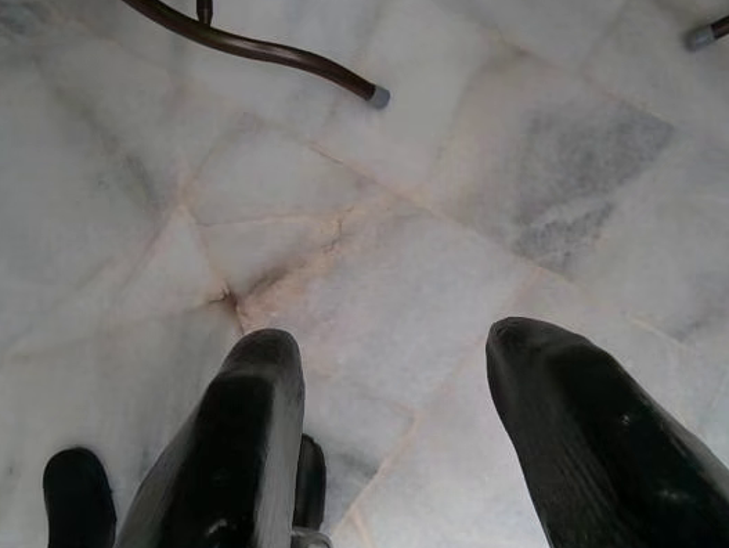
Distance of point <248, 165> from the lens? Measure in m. 0.704m
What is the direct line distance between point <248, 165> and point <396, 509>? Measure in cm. 44.8cm
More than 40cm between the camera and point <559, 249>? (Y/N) Y
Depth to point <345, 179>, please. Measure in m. 0.701m
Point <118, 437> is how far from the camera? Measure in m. 0.633m
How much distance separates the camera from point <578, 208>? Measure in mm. 698mm
